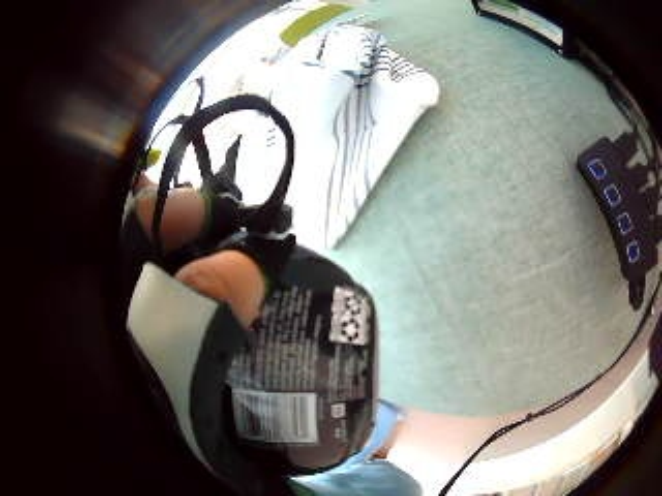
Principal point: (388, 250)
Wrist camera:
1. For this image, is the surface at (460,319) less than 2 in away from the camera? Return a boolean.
False
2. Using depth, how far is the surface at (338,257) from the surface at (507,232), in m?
About 0.157 m
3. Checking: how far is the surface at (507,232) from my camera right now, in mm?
About 92 mm
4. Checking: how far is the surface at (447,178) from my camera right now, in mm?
About 105 mm
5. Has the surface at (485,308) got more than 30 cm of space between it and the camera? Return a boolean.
False
